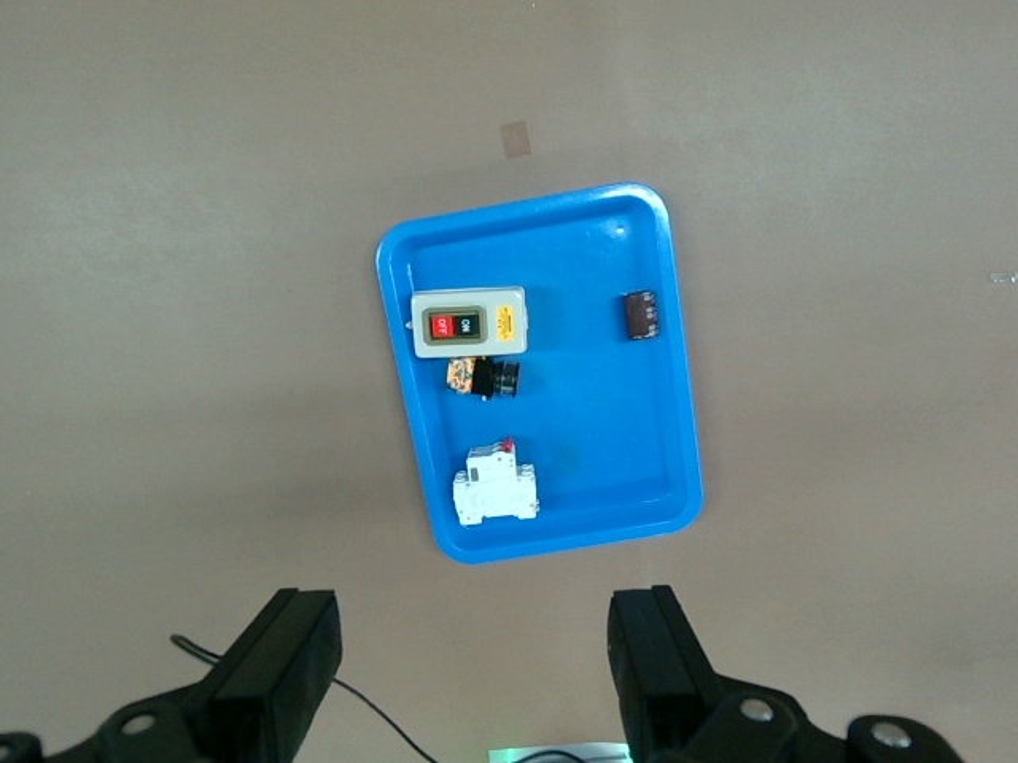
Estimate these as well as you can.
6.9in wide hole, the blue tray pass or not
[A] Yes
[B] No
B
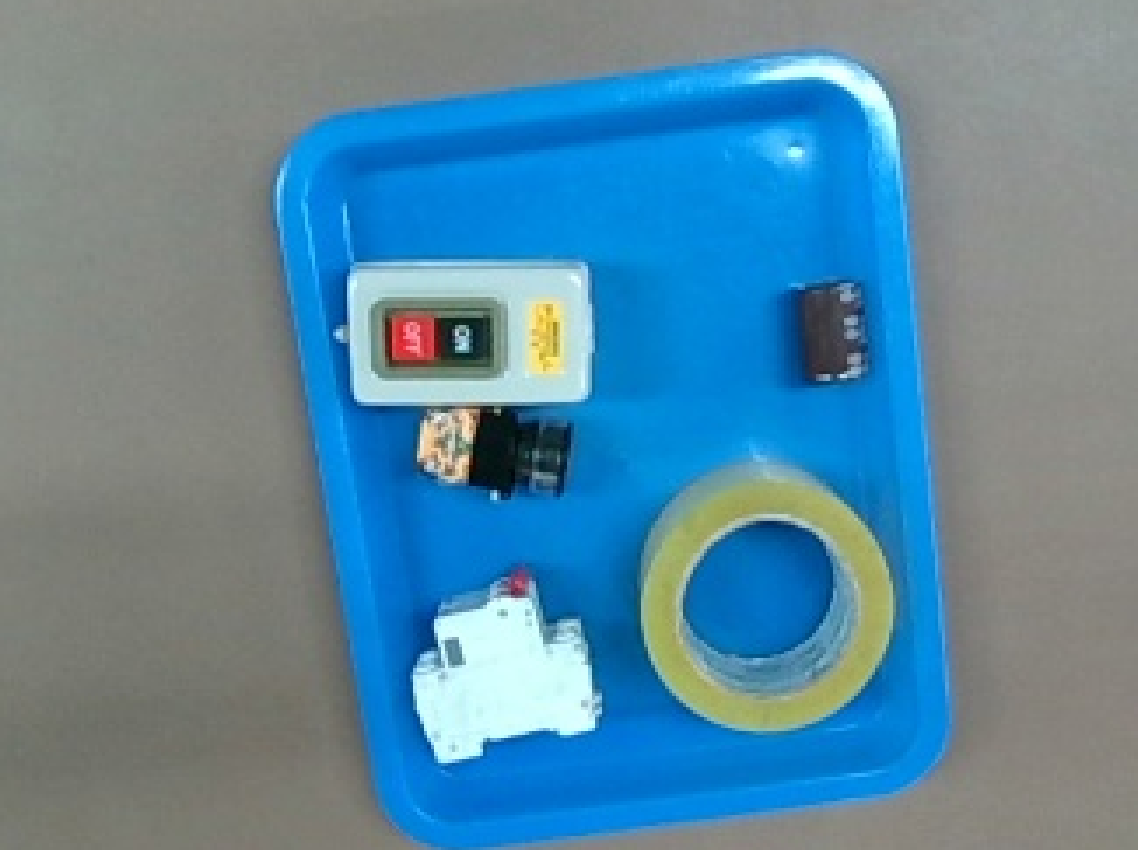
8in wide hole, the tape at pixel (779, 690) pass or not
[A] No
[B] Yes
B
